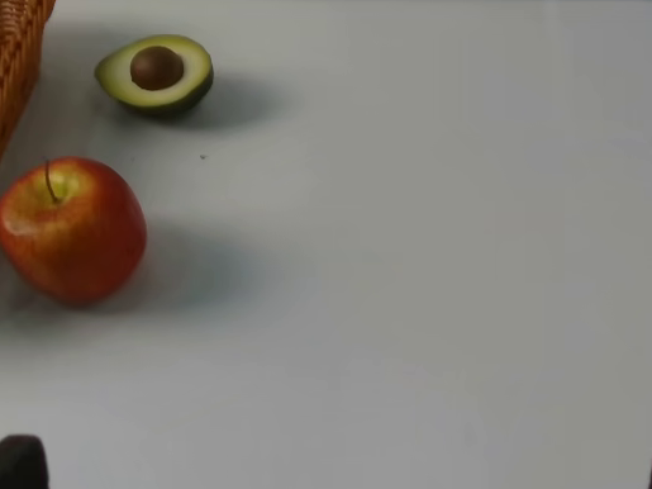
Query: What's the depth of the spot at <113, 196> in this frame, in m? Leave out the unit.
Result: 0.429
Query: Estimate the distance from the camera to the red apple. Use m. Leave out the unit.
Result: 0.412
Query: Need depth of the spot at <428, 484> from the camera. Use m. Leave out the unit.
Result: 0.386
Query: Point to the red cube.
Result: Not visible.
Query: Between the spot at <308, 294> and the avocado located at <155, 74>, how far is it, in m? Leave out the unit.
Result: 0.198
